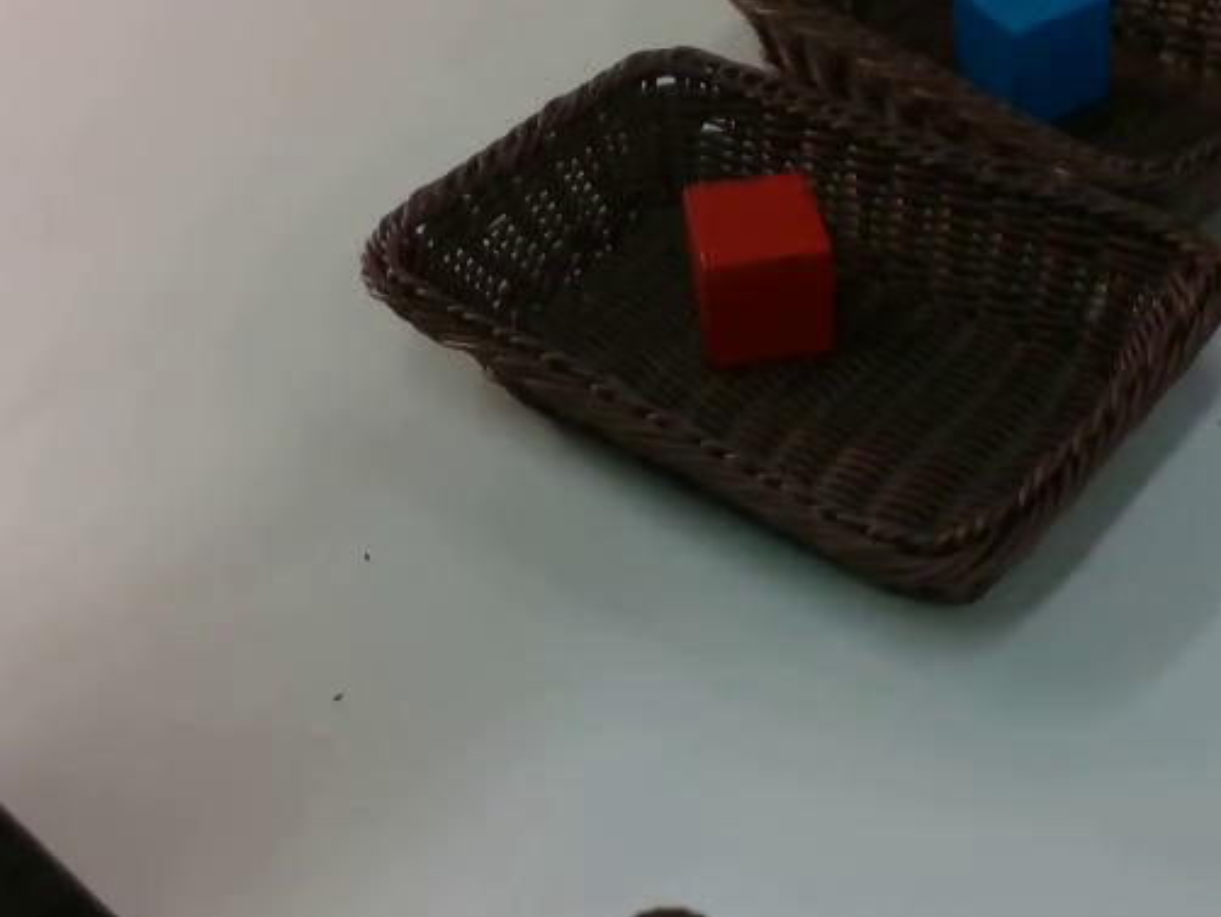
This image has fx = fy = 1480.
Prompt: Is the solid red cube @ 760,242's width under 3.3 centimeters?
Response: No

